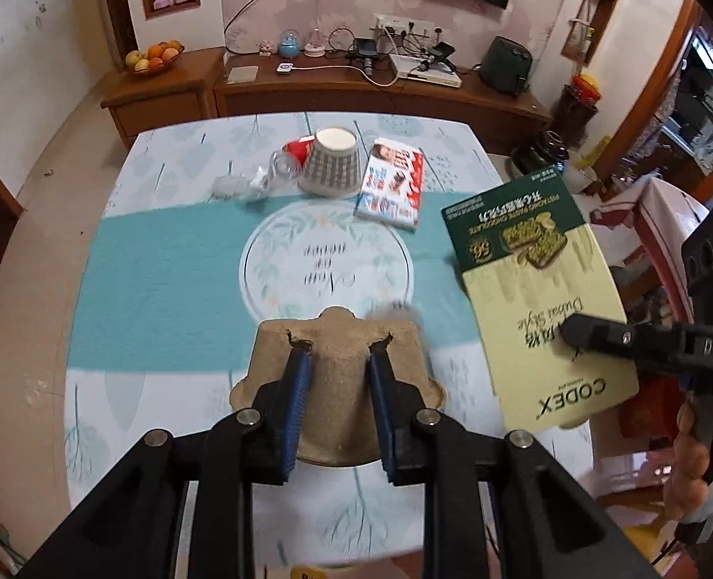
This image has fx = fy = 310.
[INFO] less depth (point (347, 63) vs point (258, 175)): Point (258, 175)
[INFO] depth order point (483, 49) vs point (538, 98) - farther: Point (538, 98)
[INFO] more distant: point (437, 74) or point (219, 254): Point (437, 74)
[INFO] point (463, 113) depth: 5 feet
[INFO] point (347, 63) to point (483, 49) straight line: 3 feet
